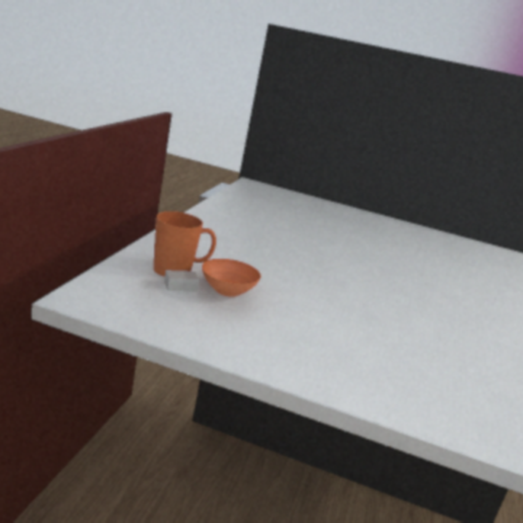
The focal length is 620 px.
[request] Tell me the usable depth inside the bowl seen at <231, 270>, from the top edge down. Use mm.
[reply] 33
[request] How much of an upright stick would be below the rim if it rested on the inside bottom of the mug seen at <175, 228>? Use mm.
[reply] 98
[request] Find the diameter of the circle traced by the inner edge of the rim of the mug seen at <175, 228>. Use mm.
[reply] 82
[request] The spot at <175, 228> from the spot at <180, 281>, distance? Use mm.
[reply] 94
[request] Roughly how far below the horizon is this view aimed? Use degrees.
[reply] 22
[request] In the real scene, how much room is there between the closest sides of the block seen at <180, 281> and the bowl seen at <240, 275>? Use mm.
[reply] 10
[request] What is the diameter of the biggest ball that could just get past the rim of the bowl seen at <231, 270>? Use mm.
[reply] 106
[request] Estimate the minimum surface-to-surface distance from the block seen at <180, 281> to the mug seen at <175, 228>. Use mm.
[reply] 14
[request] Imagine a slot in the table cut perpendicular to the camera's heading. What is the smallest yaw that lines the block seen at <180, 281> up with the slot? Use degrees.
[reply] 19
